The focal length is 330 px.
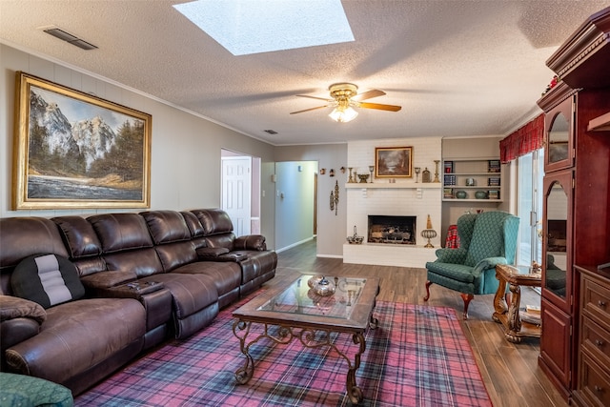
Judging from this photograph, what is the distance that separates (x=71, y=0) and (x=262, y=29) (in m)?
1.22

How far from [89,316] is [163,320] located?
0.64 metres

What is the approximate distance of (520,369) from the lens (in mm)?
2408

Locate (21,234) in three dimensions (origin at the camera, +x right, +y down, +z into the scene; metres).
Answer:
(-2.07, 0.22, 2.40)

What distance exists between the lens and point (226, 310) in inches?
143

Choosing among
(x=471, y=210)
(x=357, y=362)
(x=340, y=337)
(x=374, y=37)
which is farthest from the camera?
(x=471, y=210)

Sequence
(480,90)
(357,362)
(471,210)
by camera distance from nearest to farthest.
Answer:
(357,362), (480,90), (471,210)

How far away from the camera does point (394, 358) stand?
2.52 m

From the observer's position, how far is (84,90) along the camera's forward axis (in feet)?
10.5

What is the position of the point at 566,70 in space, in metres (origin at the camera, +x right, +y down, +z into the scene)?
(1.43, -0.73, 1.80)

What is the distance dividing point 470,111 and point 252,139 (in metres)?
3.86

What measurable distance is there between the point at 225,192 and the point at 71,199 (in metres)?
4.01

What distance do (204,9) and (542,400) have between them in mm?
3321

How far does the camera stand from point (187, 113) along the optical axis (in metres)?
4.61

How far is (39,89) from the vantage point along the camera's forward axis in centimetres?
278

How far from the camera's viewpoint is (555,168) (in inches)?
90.4

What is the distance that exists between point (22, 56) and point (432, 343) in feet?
13.6

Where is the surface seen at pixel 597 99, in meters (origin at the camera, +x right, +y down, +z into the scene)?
(1.74, -0.62, 1.96)

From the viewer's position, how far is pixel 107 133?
3.43 meters

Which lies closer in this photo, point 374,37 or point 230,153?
point 374,37

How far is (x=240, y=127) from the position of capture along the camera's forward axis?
5.65 m

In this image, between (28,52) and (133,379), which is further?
(28,52)

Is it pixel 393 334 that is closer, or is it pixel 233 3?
pixel 233 3
